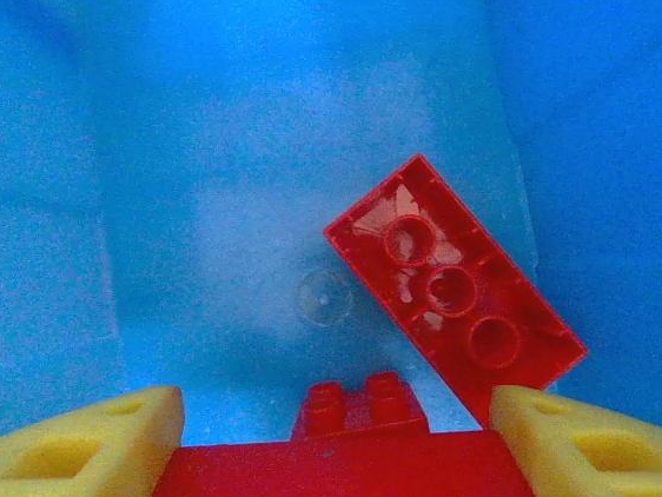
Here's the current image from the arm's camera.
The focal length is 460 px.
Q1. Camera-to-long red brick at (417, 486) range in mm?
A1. 71

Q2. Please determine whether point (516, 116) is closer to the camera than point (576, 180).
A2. no

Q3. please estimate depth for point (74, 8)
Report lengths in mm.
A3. 145

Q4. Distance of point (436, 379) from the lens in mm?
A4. 137

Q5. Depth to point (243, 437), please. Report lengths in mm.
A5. 139

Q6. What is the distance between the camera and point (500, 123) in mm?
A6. 139

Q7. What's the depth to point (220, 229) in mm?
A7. 142

